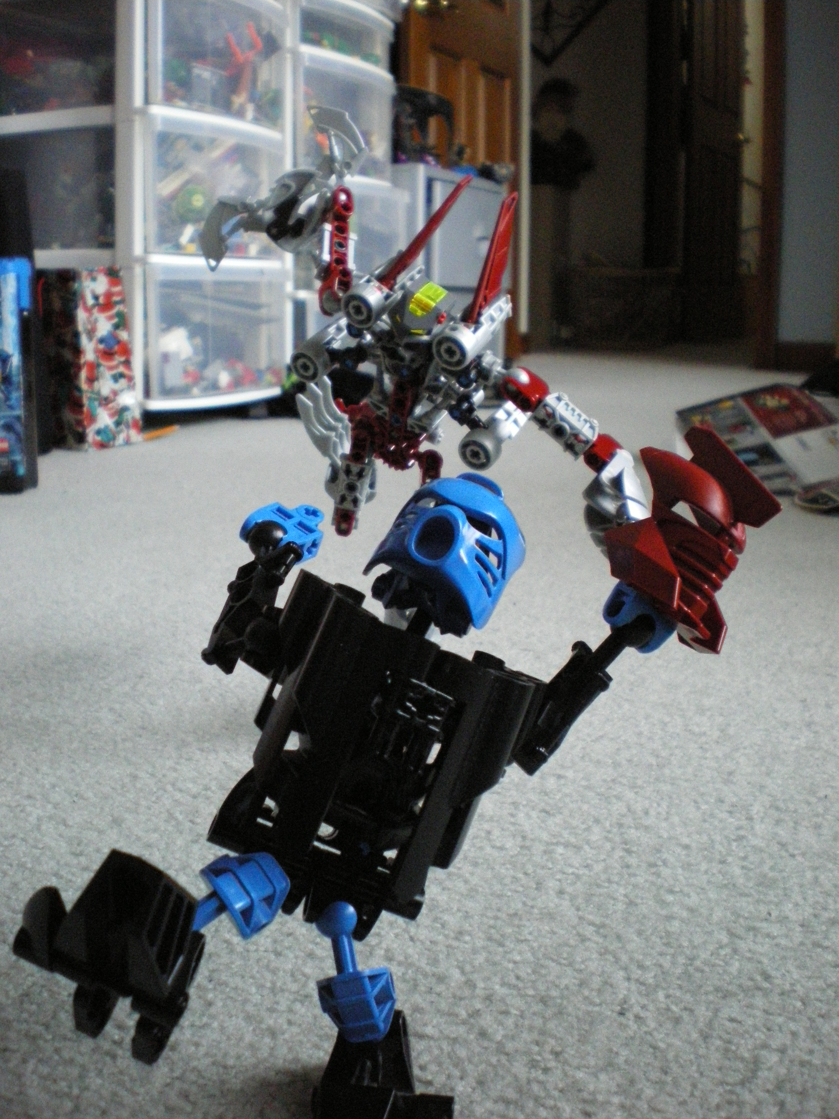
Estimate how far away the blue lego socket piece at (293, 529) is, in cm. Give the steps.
Edges: (239, 533), (323, 534)
Real span ≈ 2.2 cm
Apparent span = √((323 − 239)² + (534 − 533)²) = 84 px
Focal length ≈ 1160 px
Depth = focal length × real span ÷ apparent span = 1160 × 2.2 ÷ 84 = 30.4 cm
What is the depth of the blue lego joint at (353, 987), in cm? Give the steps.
Edges: (342, 901), (364, 1042)
Real span ≈ 3.5 cm
Apparent span = √((364 − 342)² + (1042 − 901)²) = 143 px
Depth = focal length × real span ÷ apparent span = 1160 × 3.5 ÷ 143 = 28.4 cm
